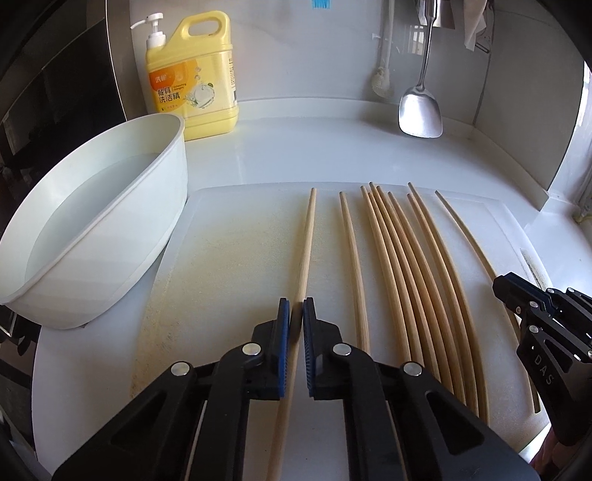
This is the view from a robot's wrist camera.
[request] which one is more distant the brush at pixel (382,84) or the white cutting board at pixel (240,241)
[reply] The brush
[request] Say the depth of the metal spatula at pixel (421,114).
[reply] 314 mm
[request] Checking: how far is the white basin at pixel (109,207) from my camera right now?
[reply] 96 mm
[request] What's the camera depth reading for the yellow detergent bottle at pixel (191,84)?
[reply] 258 mm
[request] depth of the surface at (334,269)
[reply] 151 mm
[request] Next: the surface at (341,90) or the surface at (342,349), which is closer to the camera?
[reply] The surface at (342,349)
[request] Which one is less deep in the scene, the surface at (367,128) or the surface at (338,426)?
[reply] The surface at (338,426)
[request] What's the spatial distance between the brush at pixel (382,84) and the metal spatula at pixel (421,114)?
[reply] 94 mm
